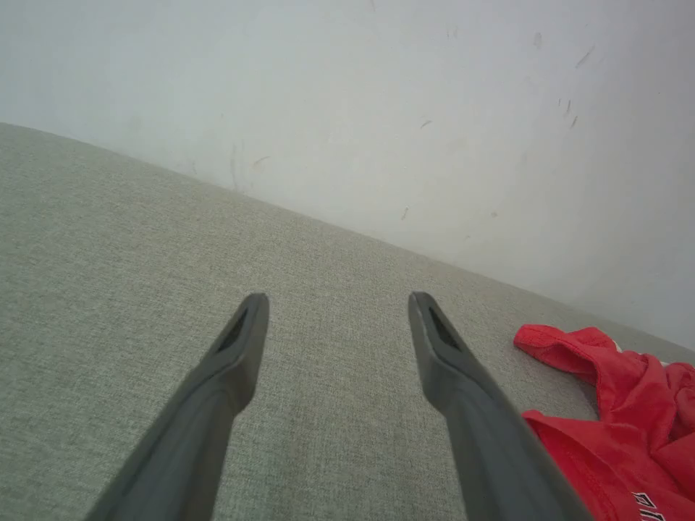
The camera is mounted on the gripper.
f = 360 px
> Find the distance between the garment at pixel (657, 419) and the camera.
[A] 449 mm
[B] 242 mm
B
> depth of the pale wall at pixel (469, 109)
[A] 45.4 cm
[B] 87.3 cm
A
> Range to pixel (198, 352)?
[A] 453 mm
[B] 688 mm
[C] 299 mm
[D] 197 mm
D
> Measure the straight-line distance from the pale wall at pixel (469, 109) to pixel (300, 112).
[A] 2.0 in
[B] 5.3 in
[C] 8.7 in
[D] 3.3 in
C
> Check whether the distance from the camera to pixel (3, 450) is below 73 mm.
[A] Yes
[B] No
B
